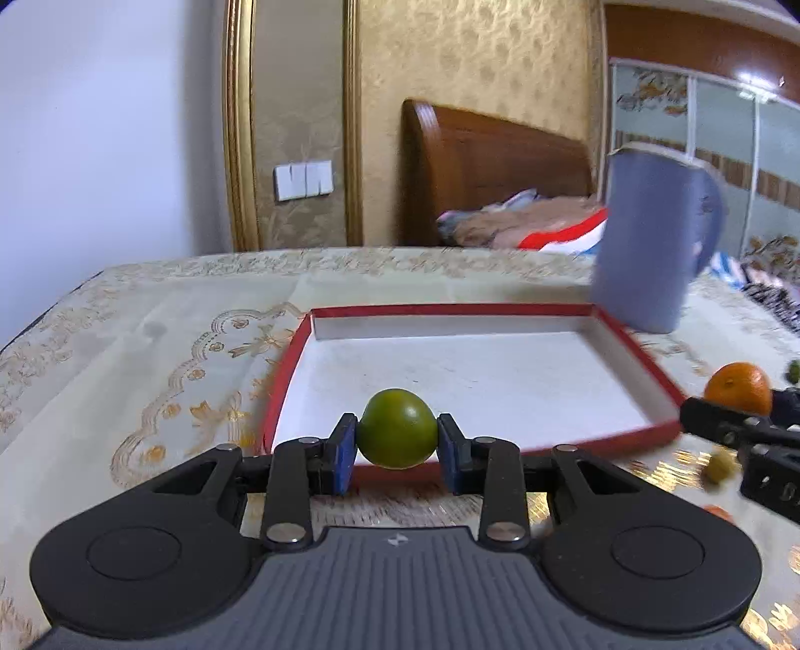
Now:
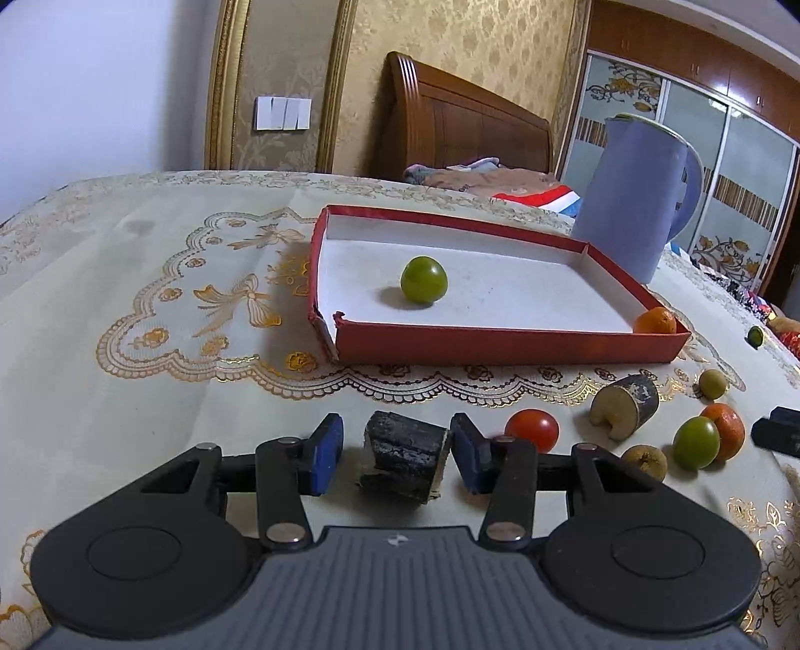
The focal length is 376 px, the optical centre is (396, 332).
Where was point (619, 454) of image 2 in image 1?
hidden
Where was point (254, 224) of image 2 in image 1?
[256, 323]
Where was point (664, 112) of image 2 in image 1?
[695, 112]
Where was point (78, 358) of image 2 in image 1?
[98, 470]
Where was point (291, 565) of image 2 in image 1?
on the gripper
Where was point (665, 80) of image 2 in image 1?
[690, 78]
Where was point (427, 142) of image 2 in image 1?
[456, 187]
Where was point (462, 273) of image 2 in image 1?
[447, 365]
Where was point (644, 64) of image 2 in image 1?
[667, 64]
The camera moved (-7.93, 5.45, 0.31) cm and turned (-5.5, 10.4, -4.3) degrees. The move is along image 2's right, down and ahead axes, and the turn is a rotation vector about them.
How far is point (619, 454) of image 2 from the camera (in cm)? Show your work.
Same point in image 1: hidden, so can't triangulate
Depth ~ 18.5 cm
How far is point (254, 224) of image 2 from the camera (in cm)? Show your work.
Same point in image 1: (256, 323)
Lens distortion: too large to triangulate
Depth ~ 37.3 cm
